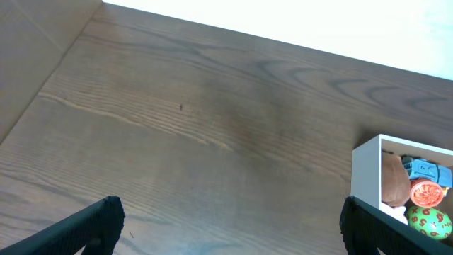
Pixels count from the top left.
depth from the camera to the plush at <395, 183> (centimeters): 41
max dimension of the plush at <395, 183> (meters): 0.09
